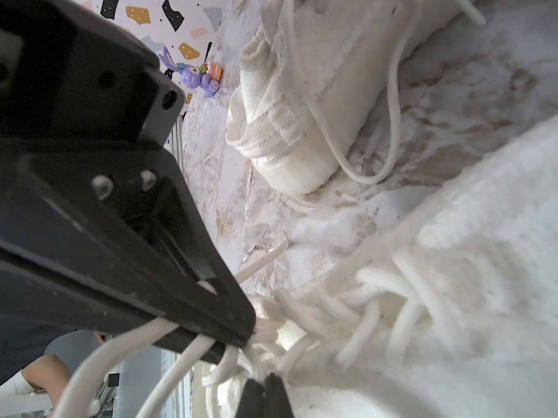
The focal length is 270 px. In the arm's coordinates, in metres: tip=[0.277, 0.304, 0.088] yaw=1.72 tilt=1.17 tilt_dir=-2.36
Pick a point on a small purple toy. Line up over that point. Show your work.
Small purple toy: pixel (199, 78)
Going straight down, the gripper lands at: (266, 391)
Offset right in the image ≈ -0.221 m
Offset up in the image ≈ 0.376 m
Image right, in the arm's axes = (cos(yaw), sin(yaw)) = (cos(1.72), sin(1.72)) = (-0.149, 0.989)
Image up, in the arm's axes = (-sin(yaw), cos(yaw)) = (-0.989, -0.149)
Move = offset right · image right + offset up · image up = -0.221 · (-0.149, 0.989) + 0.376 · (-0.989, -0.149) = (-0.339, -0.275) m
Target = tip + move = (0.277, 0.304) + (-0.339, -0.275) = (-0.062, 0.029) m
Length of the move = √((-0.339)² + (-0.275)²) = 0.437 m
Already lined up (within 0.02 m)? 0.437 ≥ 0.02, so no
